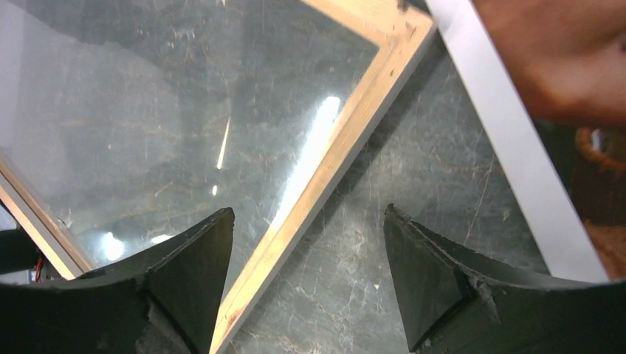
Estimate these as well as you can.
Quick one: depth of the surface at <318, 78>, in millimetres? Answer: 196 millimetres.
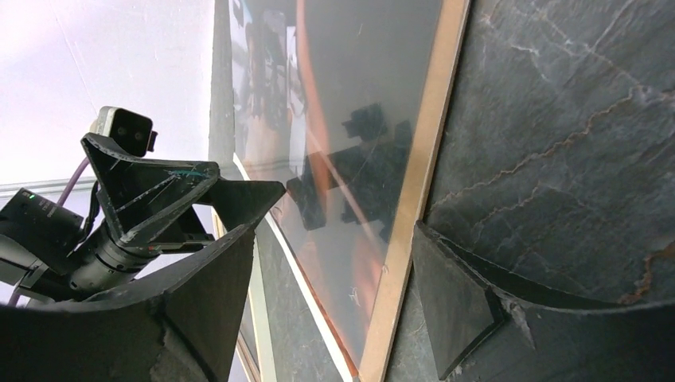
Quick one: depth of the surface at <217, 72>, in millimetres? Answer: 630 millimetres.
